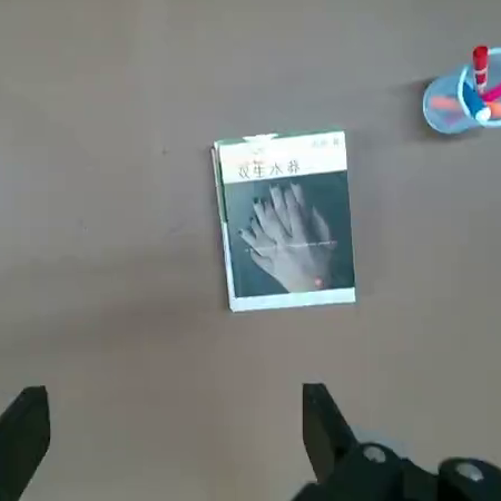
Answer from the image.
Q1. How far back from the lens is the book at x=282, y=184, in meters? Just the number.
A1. 0.577

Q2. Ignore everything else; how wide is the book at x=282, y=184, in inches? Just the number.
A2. 6.8

